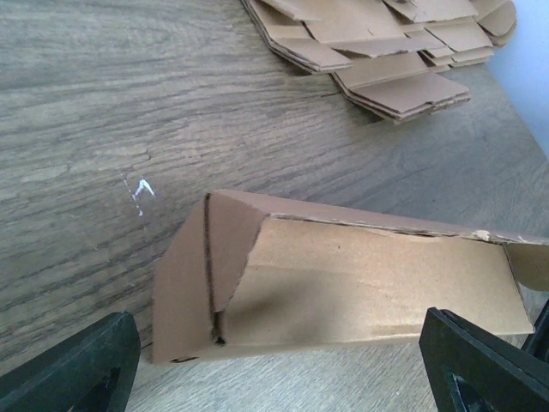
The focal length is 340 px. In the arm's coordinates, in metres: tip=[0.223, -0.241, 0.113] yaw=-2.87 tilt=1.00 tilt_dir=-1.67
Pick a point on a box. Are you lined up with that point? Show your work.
Box: at (226, 296)
Spot straight below the gripper: (265, 334)
Offset right in the image: about -0.014 m
Offset up in the image: about 0.009 m
Image right, in the arm's axes = (cos(yaw), sin(yaw)) = (cos(-2.87), sin(-2.87)) = (-0.963, -0.268)
Image up, in the arm's axes = (-sin(yaw), cos(yaw)) = (0.268, -0.963)
Move = offset right * image right + offset up * image up = -0.014 * (-0.963, -0.268) + 0.009 * (0.268, -0.963) = (0.016, -0.005) m
New position = tip + move = (0.223, -0.241) + (0.016, -0.005) = (0.239, -0.246) m
Length of the move = sqrt(0.016^2 + (-0.005)^2) = 0.017 m
Lined up (within 0.02 m)? 0.017 < 0.02, so yes
